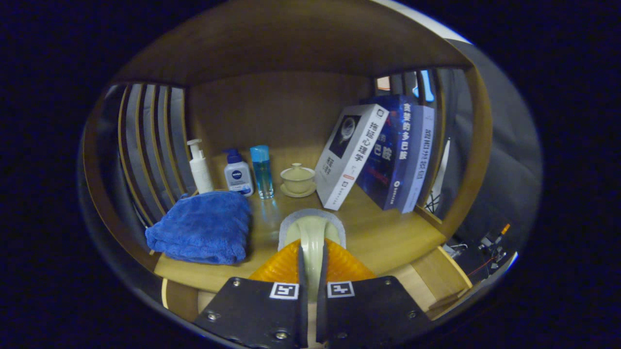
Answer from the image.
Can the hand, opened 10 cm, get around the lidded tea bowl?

Yes.

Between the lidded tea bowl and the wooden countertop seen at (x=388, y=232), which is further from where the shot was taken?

The lidded tea bowl.

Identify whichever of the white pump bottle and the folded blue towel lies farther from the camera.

The white pump bottle.

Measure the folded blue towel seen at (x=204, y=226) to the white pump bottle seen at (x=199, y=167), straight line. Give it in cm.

19.5 cm.

